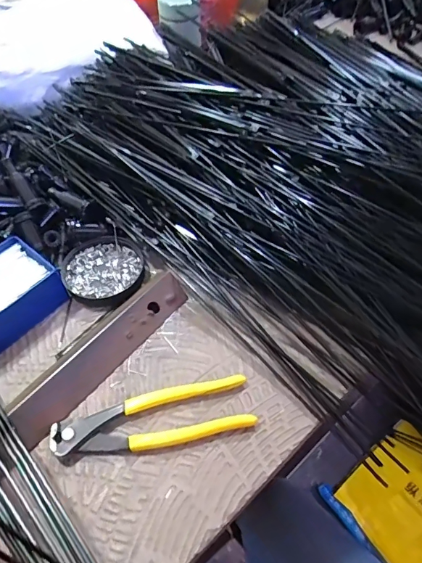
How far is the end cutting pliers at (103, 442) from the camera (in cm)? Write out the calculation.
Edges: (49, 432), (245, 383)
Actual size parallel to the image plane ≈ 17.1 cm
Size in the image = sqrt((245 - 49)^2 + (432 - 383)^2) = 202 px
Focal length ≈ 410 px
Distance = focal length * actual size / size in the image = 410 * 17.1 / 202 = 34.7 cm
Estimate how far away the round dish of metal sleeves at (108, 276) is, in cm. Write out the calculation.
Edges: (60, 272), (145, 272)
Actual size parallel to the image plane ≈ 9.3 cm
Size in the image = 145 - 60 = 85 px
Distance = focal length * actual size / size in the image = 410 * 9.3 / 85 = 44.9 cm
